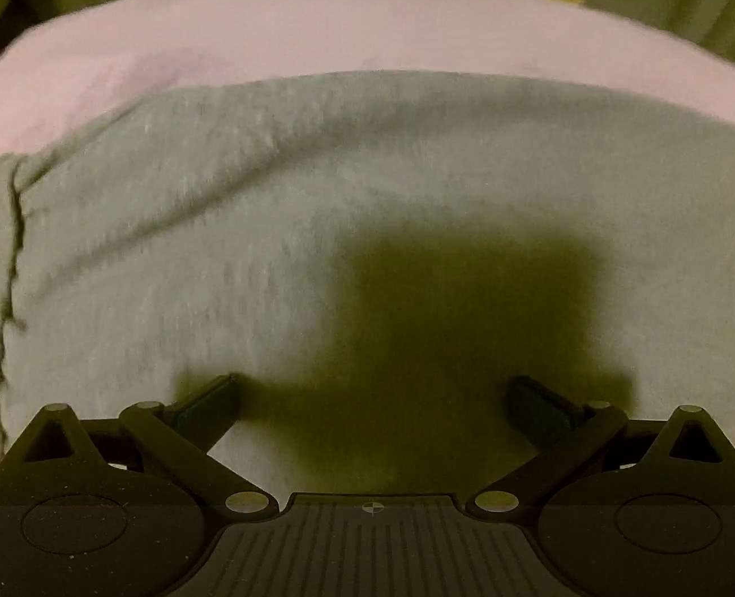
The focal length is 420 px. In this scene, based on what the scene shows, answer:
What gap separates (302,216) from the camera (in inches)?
6.56

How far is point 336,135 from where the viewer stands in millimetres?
167

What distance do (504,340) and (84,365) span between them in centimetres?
17.8

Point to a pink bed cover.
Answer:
(269, 34)

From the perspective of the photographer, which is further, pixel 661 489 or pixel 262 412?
pixel 262 412

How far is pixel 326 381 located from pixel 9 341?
0.173 m

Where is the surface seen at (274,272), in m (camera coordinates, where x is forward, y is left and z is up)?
(0.163, 0.036, 0.010)

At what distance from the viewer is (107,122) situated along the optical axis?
0.168m

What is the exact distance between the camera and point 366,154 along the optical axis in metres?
0.169

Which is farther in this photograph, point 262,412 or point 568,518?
point 262,412

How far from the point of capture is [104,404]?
0.519 ft

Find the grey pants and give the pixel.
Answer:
(370, 198)

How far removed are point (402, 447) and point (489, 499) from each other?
8.5cm

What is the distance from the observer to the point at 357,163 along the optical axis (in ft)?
0.554

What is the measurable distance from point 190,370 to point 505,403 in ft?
0.396

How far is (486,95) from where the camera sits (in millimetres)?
168

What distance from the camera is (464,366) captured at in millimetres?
149

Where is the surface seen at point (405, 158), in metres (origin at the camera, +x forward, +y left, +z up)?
(0.168, -0.016, 0.057)
